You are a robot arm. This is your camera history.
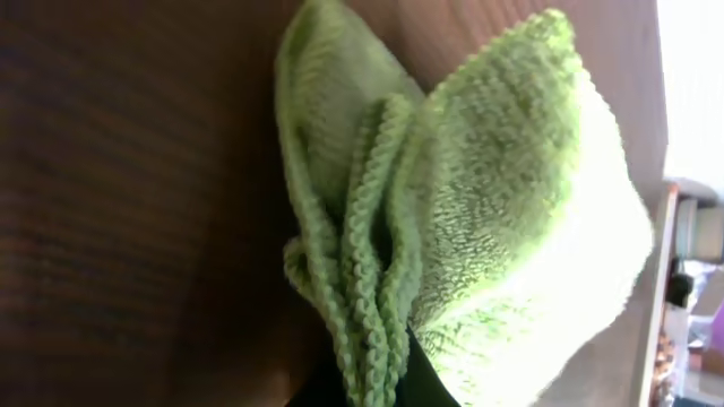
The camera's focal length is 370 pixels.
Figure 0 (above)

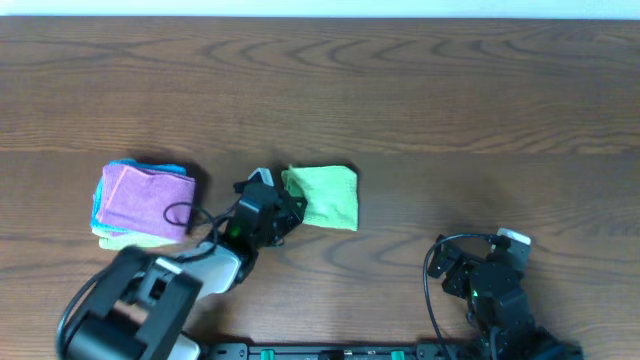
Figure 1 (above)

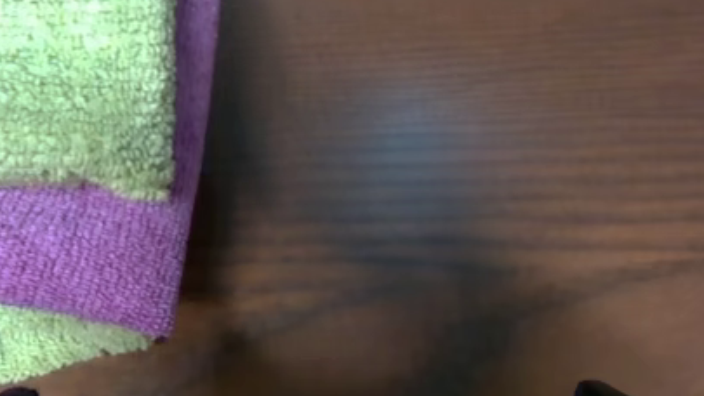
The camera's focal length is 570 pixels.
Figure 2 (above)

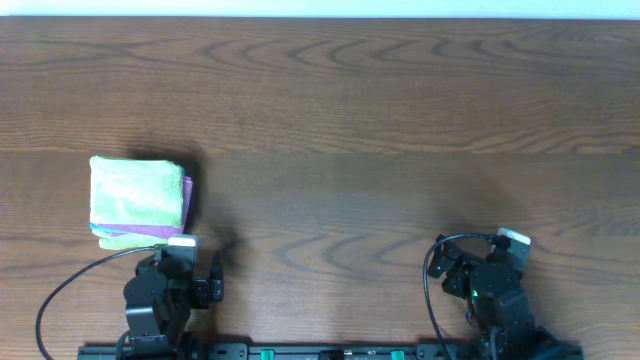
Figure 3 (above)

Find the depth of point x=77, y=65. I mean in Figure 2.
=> 11.1 cm from the camera.
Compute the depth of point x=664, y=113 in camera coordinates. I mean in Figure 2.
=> Point x=664, y=113 sits about 22.1 cm away.
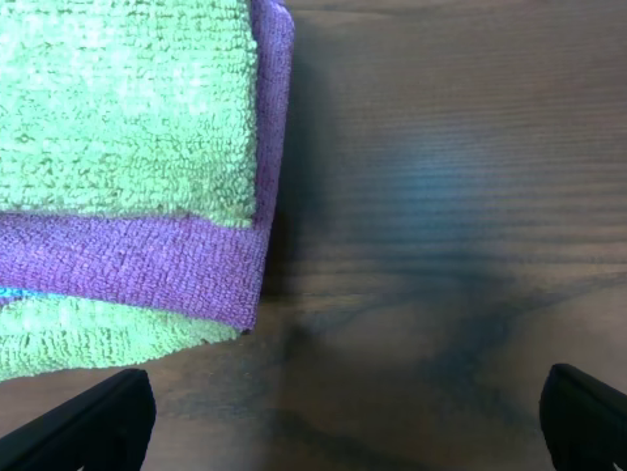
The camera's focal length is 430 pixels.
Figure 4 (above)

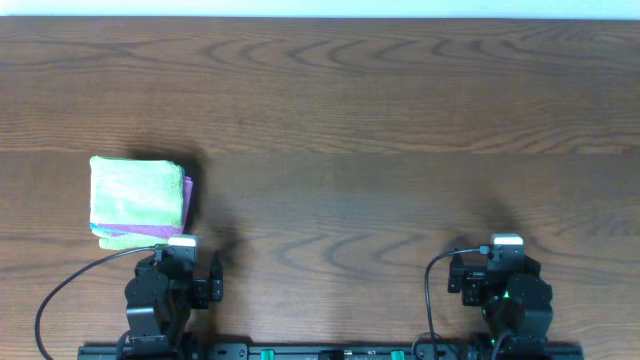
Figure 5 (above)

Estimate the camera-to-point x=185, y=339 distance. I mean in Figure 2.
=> That's 17.7 cm.
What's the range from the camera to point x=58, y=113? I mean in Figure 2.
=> Roughly 10.9 cm.
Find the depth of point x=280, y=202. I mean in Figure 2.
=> The depth is 20.1 cm.
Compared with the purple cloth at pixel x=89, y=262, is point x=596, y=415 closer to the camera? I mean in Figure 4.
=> yep
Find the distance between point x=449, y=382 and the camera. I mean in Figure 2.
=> I'd say 17.3 cm.
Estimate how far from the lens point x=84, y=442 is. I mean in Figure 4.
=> Looks like 7.9 cm.
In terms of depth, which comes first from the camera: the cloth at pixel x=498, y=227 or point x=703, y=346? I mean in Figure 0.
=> the cloth at pixel x=498, y=227
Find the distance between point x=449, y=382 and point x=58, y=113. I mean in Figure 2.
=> Straight line: 13.1 cm.
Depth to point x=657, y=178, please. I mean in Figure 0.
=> Approximately 71.0 cm.
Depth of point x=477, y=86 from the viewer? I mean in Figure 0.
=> Approximately 10.1 cm.
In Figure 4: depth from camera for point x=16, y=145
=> 11.3 cm or so.
